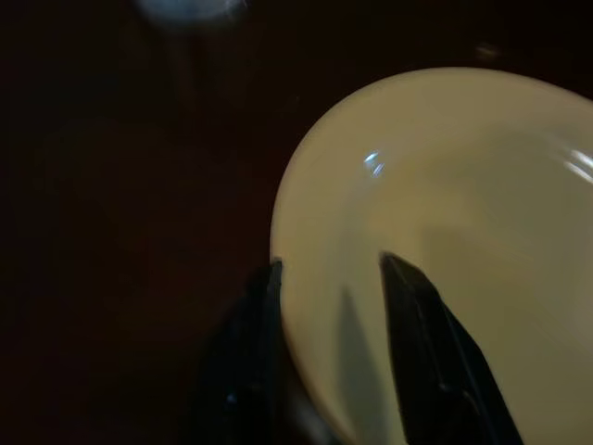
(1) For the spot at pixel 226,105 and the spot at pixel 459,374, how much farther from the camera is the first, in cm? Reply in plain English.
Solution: About 14.4 cm further away.
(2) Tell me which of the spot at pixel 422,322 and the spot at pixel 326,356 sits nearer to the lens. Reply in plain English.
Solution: The spot at pixel 422,322, I think.
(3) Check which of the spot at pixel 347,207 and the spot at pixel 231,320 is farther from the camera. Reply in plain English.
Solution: That would be the spot at pixel 347,207.
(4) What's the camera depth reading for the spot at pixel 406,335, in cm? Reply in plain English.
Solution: Roughly 8.5 cm from the viewpoint.
